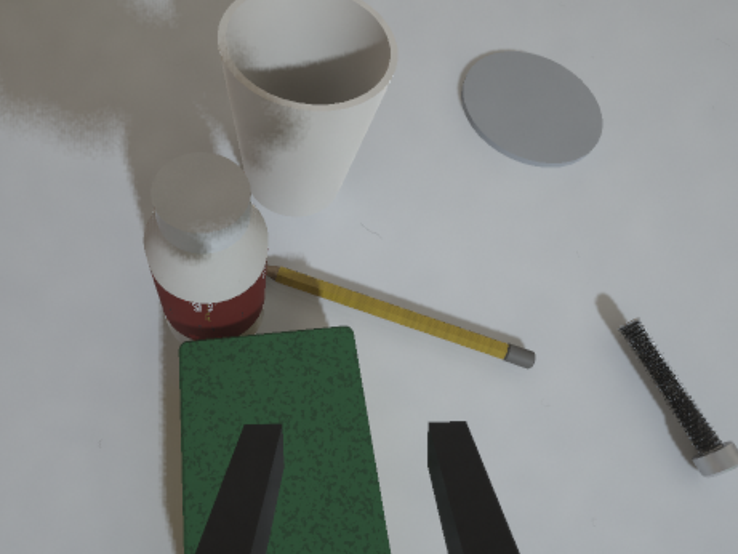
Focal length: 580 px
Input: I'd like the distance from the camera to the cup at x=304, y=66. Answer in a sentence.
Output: As far as I can tell, the cup at x=304, y=66 is 10.5in from the camera.
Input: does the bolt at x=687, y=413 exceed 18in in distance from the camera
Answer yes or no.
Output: no
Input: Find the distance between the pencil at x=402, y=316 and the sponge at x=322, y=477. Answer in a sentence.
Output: Measured in 3D, the distance from the pencil at x=402, y=316 to the sponge at x=322, y=477 is 3.5in.
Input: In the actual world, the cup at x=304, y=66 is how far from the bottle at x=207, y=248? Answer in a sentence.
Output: The actual distance between the cup at x=304, y=66 and the bottle at x=207, y=248 is close to 4.9in.
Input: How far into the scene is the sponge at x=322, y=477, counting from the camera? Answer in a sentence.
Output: The photo places the sponge at x=322, y=477 at a depth of 8.0in.
